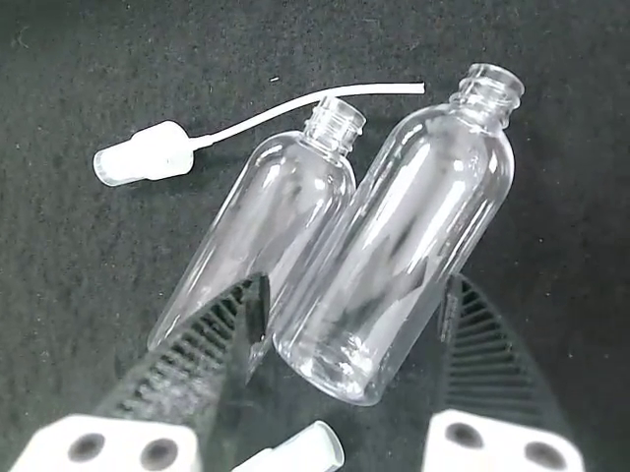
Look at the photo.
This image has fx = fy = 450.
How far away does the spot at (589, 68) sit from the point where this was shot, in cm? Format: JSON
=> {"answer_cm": 15.4}
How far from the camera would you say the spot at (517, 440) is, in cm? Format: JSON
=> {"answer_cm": 7.7}
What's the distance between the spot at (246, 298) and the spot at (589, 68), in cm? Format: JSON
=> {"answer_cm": 14.0}
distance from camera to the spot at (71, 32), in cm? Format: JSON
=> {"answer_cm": 23.8}
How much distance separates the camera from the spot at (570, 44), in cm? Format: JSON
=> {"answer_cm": 15.7}
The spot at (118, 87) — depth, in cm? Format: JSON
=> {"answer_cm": 22.3}
